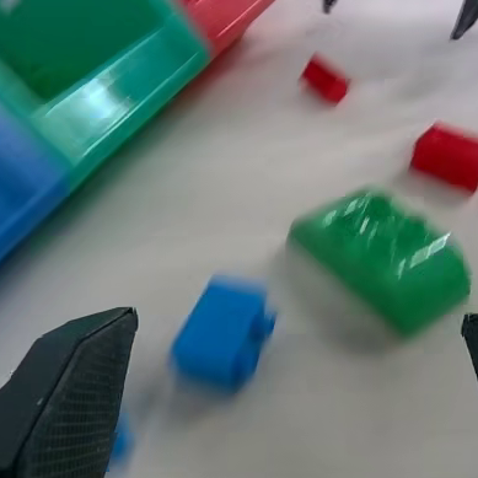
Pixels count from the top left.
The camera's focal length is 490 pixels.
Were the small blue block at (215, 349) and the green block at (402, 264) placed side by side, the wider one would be the green block.
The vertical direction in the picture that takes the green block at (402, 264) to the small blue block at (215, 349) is down.
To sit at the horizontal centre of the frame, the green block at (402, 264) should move left.
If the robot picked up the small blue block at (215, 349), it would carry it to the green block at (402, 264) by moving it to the right in the frame.
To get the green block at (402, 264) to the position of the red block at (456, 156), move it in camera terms 1.5 inches to the right, 2.0 inches up and 1.9 inches forward.
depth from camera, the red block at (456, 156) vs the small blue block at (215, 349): farther
